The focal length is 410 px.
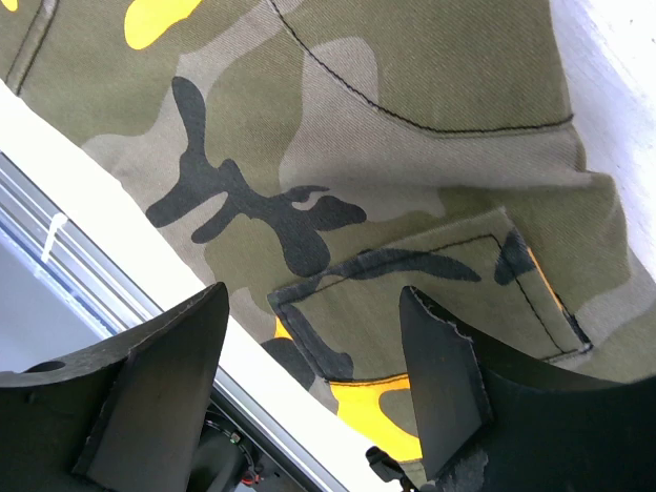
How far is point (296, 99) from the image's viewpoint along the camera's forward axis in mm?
149

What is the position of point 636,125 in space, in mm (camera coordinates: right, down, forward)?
(103, -40, 136)

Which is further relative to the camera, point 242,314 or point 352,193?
point 242,314

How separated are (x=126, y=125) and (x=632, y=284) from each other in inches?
8.72

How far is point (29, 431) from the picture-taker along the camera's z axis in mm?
54

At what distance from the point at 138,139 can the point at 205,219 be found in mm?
52

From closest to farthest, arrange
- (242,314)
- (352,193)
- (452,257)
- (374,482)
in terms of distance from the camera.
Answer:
(452,257)
(352,193)
(242,314)
(374,482)

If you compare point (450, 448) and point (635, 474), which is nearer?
point (635, 474)

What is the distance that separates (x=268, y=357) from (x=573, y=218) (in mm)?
222

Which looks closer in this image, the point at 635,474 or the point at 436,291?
the point at 635,474

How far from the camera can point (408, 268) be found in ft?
0.500

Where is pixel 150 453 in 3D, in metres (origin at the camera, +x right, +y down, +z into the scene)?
(-0.038, 0.045, 0.087)

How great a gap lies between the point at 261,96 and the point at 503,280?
4.32 inches

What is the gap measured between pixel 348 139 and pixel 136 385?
97 mm

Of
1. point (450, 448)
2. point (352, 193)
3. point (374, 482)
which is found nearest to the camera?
point (450, 448)

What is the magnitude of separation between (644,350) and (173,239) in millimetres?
215

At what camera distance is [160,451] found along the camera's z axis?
3.62 inches

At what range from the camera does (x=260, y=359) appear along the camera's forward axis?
0.292 meters

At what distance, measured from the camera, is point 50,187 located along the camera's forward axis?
0.990 ft

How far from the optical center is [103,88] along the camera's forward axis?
19.6cm

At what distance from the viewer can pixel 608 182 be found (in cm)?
10.8

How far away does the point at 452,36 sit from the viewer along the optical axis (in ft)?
0.359

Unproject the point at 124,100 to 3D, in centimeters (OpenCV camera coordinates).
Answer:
(-9.7, -7.0, 19.6)
